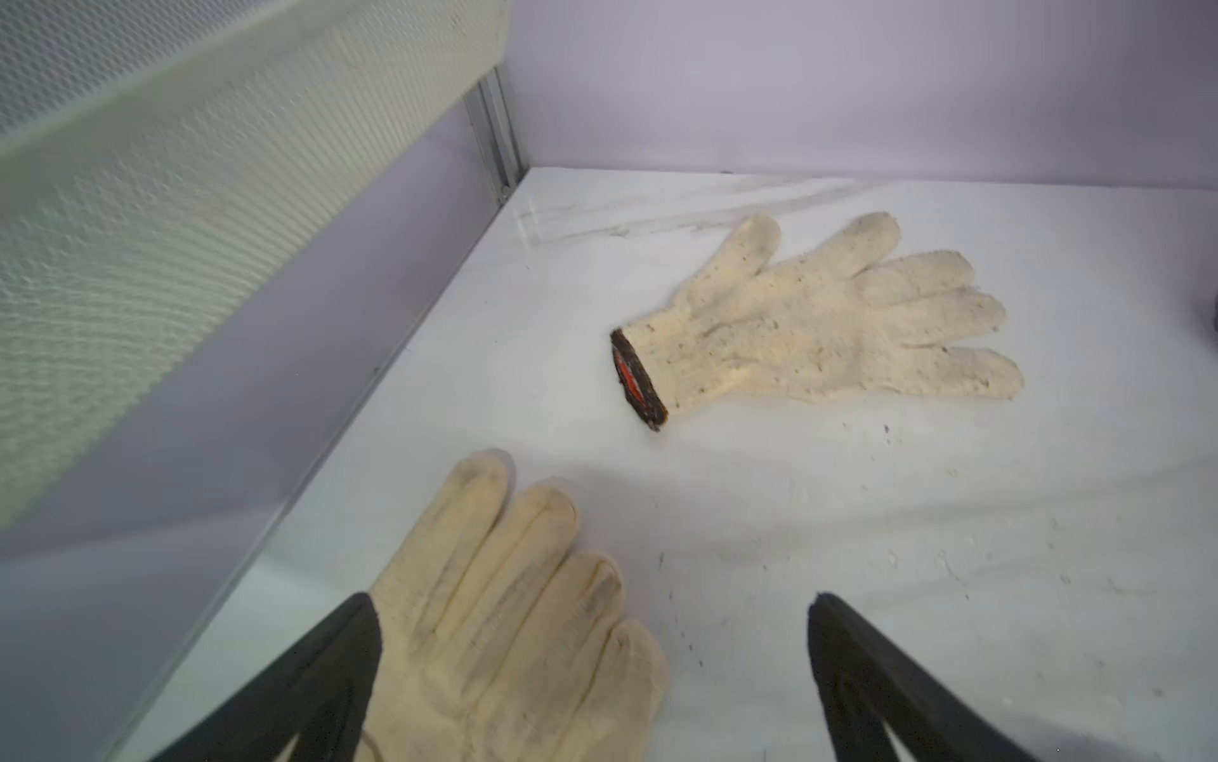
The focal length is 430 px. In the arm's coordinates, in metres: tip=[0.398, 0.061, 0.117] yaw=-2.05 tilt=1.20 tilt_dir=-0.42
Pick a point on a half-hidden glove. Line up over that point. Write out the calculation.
Half-hidden glove: pixel (514, 626)
Going straight down, the gripper lands at: (632, 684)
Error right in the image ≈ -0.049 m
Error up in the image ≈ 0.020 m
Image right, in the arm's axes = (cos(yaw), sin(yaw)) = (cos(-2.05), sin(-2.05)) = (-0.461, -0.887)
Image up, in the arm's axes = (-sin(yaw), cos(yaw)) = (0.887, -0.461)
Move = error right × image right + error up × image up = -0.049 × (-0.461, -0.887) + 0.020 × (0.887, -0.461) = (0.040, 0.034) m
Target = tip + move = (0.398, 0.061) + (0.040, 0.034) = (0.438, 0.095) m
Distance to move = √(0.040² + 0.034²) = 0.052 m
Lined up before moving (within 0.02 m)? 0.052 ≥ 0.02, so no
